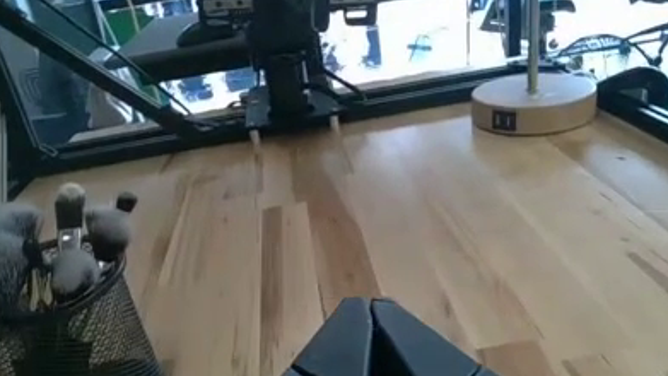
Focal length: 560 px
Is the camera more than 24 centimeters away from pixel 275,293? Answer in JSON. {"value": true}
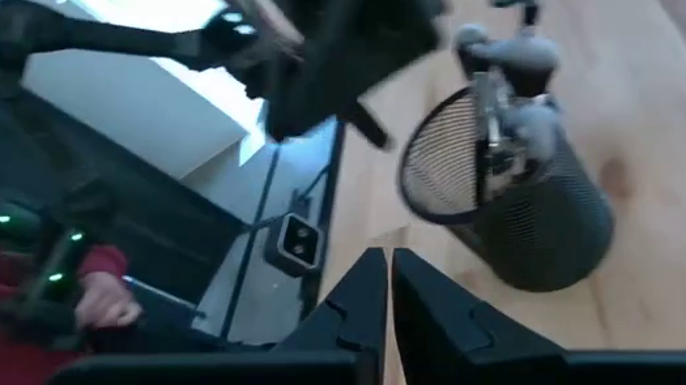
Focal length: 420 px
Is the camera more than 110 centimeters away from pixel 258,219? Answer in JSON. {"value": true}
